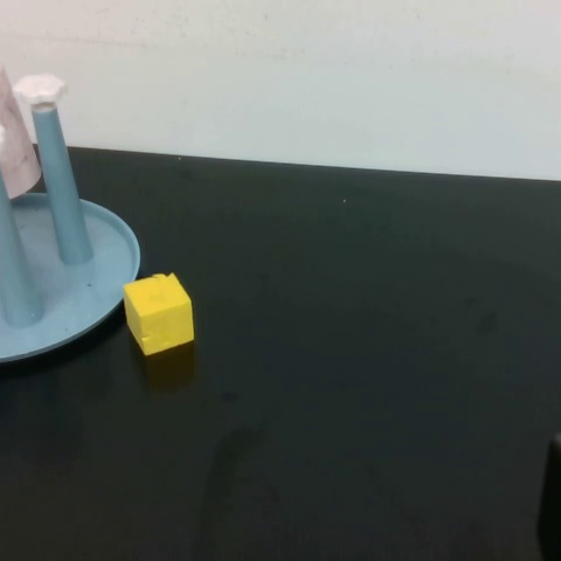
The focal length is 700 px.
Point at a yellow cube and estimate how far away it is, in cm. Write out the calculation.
Pixel: (158, 304)
Opposite edges: (148, 278), (171, 348)
Apparent size = sqrt((171 - 148)**2 + (348 - 278)**2) = 74 px
Physical size ~ 4.8 cm
Depth = focal length * physical size / apparent size = 700 * 4.8 / 74 = 45.4 cm
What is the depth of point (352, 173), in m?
0.62
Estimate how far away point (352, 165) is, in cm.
66.9
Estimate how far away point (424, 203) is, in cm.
59.7
